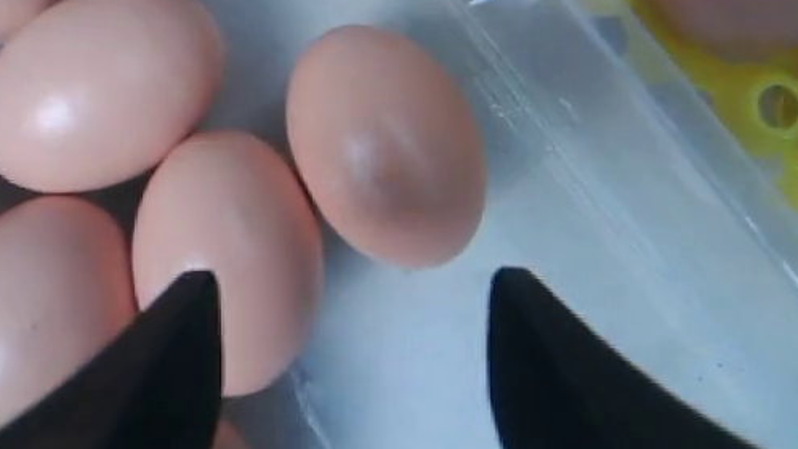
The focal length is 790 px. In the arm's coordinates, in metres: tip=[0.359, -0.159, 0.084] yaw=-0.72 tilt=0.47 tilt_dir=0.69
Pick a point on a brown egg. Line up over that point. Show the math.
Brown egg: pixel (225, 210)
Where the gripper would land: (333, 289)
Offset right in the picture ≈ -0.023 m
Offset up in the picture ≈ 0.017 m
Picture right, in the arm's axes = (cos(yaw), sin(yaw)) = (cos(-0.72), sin(-0.72)) = (0.752, -0.659)
Picture up, in the arm's axes = (-sin(yaw), cos(yaw)) = (0.659, 0.752)
Move = offset right × picture right + offset up × picture up = -0.023 × (0.752, -0.659) + 0.017 × (0.659, 0.752) = (-0.006, 0.028) m
New position = tip + move = (0.359, -0.159) + (-0.006, 0.028) = (0.353, -0.131) m
Length of the move = √((-0.006)² + 0.028²) = 0.029 m
Lined up already (within 0.02 m)? 0.029 ≥ 0.02, so no
